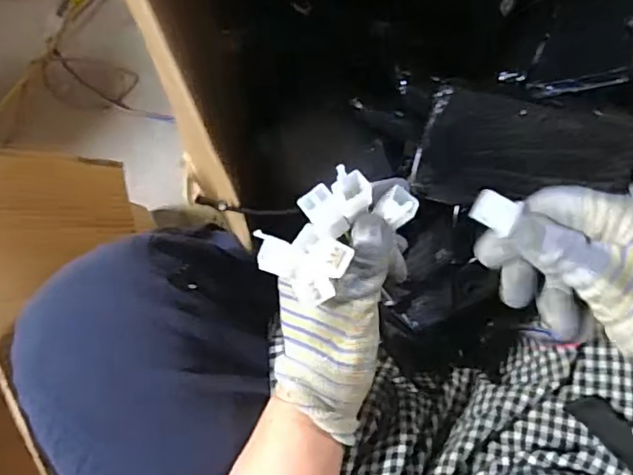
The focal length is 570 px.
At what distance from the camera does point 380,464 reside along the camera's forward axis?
367 mm

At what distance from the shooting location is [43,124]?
2.774 ft

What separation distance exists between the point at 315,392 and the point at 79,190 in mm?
334

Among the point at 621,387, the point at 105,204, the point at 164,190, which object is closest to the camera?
the point at 621,387

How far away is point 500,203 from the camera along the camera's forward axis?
29.6cm

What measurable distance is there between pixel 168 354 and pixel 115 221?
0.250m

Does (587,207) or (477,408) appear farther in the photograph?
(477,408)

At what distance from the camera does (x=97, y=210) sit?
0.560 metres

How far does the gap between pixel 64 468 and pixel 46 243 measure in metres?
0.223

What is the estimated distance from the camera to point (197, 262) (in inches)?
16.97

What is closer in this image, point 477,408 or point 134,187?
point 477,408

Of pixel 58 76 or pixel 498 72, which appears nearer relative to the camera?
pixel 498 72

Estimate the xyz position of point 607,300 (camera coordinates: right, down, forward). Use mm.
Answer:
(139, 30, 268)

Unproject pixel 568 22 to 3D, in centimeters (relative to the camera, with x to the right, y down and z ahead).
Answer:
(23.6, -20.1, 52.7)

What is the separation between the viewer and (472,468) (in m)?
0.384

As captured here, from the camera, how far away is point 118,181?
58.7cm

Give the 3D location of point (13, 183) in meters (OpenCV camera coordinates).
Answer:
(-0.246, -0.044, 0.479)

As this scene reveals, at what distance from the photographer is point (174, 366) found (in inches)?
14.53

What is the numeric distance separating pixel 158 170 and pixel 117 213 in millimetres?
251

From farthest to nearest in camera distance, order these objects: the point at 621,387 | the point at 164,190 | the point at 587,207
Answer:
the point at 164,190 > the point at 621,387 > the point at 587,207

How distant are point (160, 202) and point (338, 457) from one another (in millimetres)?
545

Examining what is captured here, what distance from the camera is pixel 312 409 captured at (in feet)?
1.066
